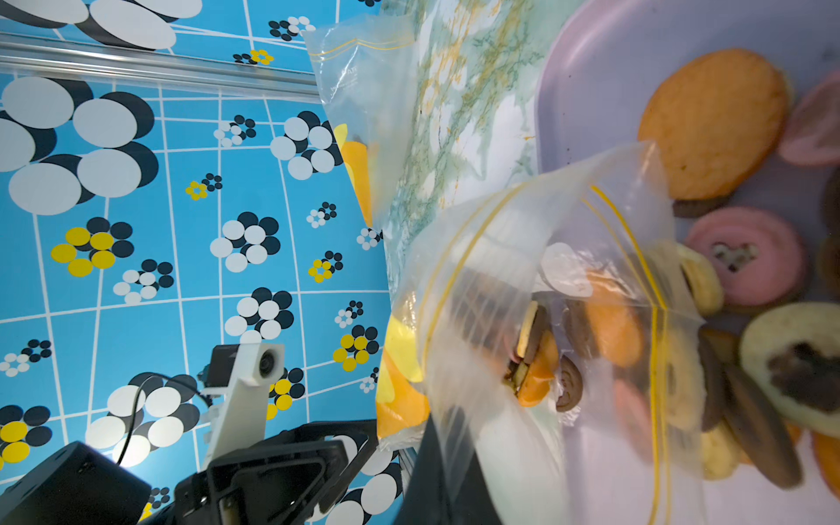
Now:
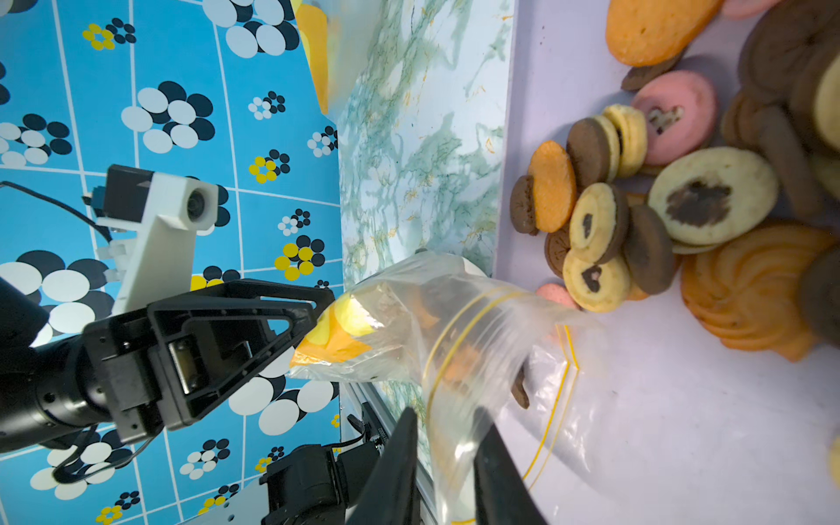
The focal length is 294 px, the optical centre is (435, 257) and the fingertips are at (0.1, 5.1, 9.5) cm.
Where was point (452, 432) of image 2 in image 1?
out of view
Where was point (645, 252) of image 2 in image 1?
[752, 431]
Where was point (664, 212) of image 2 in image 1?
[767, 383]
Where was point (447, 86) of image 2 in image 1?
[479, 194]
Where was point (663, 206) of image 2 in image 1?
[763, 373]
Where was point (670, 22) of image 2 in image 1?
[717, 163]
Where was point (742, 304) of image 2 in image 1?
out of view
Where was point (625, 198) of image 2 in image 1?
[712, 349]
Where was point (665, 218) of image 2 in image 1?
[770, 392]
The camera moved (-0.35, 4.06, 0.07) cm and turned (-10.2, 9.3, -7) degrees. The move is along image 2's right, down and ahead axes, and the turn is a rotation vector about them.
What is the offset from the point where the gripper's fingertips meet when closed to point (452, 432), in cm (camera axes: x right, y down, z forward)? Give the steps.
In image 1: out of view, so can't triangulate
Depth by eye ≈ 7.8 cm
Right of the camera ≈ 0.4 cm
Down from the camera ≈ 4.3 cm
Offset = (right, down, depth) - fingertips = (0.4, 4.3, 7.8) - (0.1, 5.1, 9.5) = (0.3, -0.8, -1.7) cm
Between the fingers? maybe
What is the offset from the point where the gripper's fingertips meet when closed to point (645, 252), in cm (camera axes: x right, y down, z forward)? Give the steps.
In image 1: (752, 431)
Lens distortion: small
Without the rotation = (752, 431) rotated by (10.2, -9.3, 7) degrees = (629, 376)
Parallax in y = 376 - 252 = 124 px
Pixels from centre = 376 - 257 = 119 px
Depth = (focal length · move down - pixels from centre · move ahead) / parallax = (294 · 4.06 - 119 · 0.07) / 124 = (1193.64 - 8.33) / 124 = 1185.31 / 124 = 9.6 cm
Right of the camera = (x - centre x) · depth / focal length = (645 - 435) · 9.6 / 294 = 6.9 cm
Down from the camera = (y - centre y) · depth / focal length = (252 - 257) · 9.6 / 294 = -0.2 cm
Offset = (right, down, depth) - fingertips = (6.9, -0.2, 9.6) - (0.1, 5.1, 9.5) = (6.8, -5.3, 0.1) cm
Between the fingers? no
